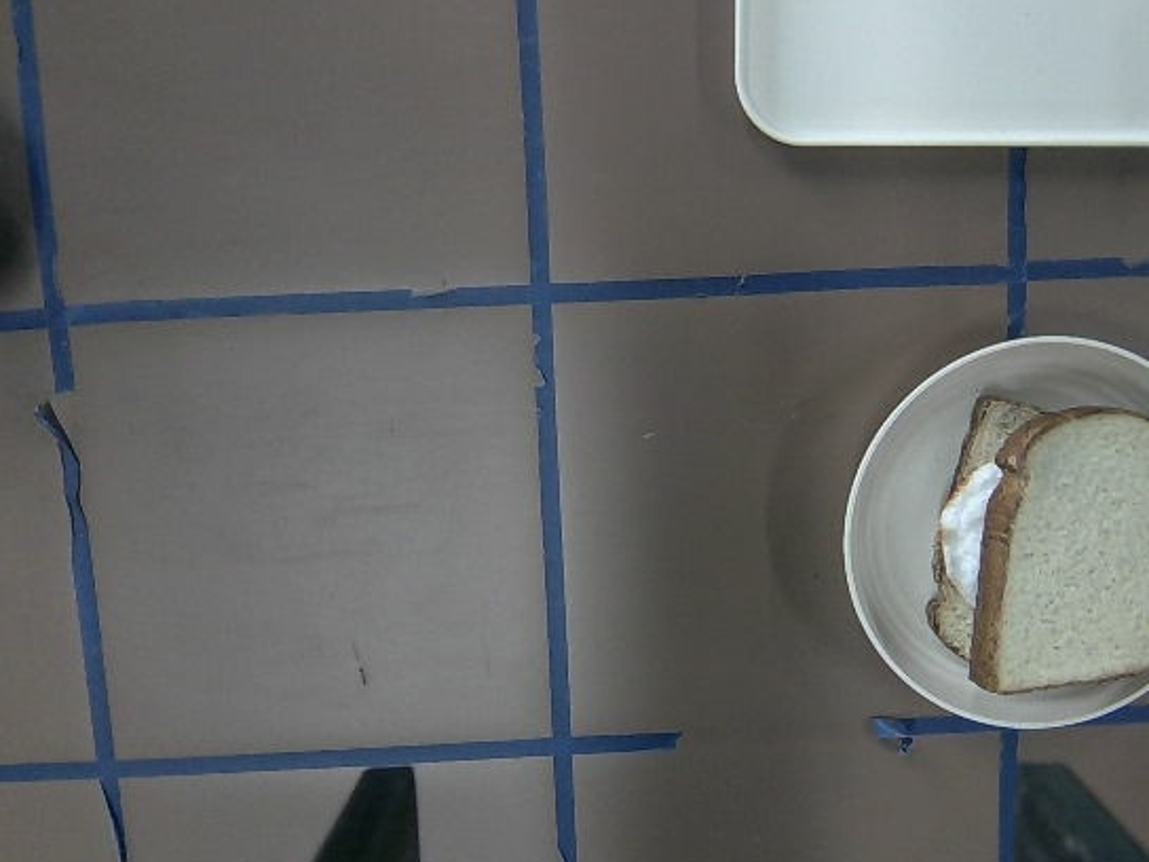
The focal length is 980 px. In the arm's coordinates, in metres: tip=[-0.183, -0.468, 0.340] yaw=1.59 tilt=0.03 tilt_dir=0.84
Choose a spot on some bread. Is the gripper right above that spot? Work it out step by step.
Bread: pixel (1082, 510)
Where the gripper would land: (640, 464)
Error right in the image ≈ 0.210 m
Error up in the image ≈ -0.017 m
Image right, in the arm's axes = (cos(yaw), sin(yaw)) = (cos(1.59), sin(1.59)) = (-0.019, 1.000)
Image up, in the arm's axes = (-sin(yaw), cos(yaw)) = (-1.000, -0.019)
Move = error right × image right + error up × image up = 0.210 × (-0.019, 1.000) + (-0.017) × (-1.000, -0.019) = (0.013, 0.210) m
Goal = tip + move = (-0.183, -0.468) + (0.013, 0.210) = (-0.170, -0.258) m
Distance to move = √(0.013² + 0.210²) = 0.210 m
Lined up (within 0.02 m)? 0.210 ≥ 0.02, so no
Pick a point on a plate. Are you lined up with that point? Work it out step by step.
Plate: pixel (1055, 372)
Where the gripper would land: (640, 464)
Error right in the image ≈ 0.209 m
Error up in the image ≈ 0.046 m
Image right, in the arm's axes = (cos(yaw), sin(yaw)) = (cos(1.59), sin(1.59)) = (-0.019, 1.000)
Image up, in the arm's axes = (-sin(yaw), cos(yaw)) = (-1.000, -0.019)
Move = error right × image right + error up × image up = 0.209 × (-0.019, 1.000) + 0.046 × (-1.000, -0.019) = (-0.050, 0.208) m
Goal = tip + move = (-0.183, -0.468) + (-0.050, 0.208) = (-0.233, -0.260) m
Distance to move = √((-0.050)² + 0.208²) = 0.214 m
Lined up (within 0.02 m)? 0.214 ≥ 0.02, so no
